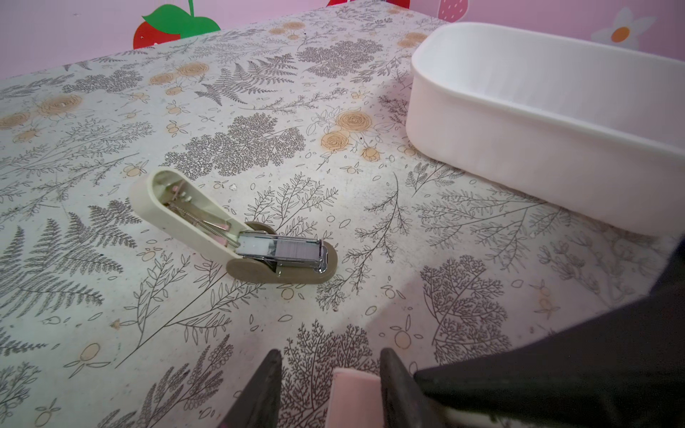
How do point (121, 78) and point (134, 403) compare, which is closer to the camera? point (134, 403)
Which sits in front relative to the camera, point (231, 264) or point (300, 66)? point (231, 264)
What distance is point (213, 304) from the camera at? 0.146 metres
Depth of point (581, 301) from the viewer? 0.152 metres
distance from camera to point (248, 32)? 0.413 metres
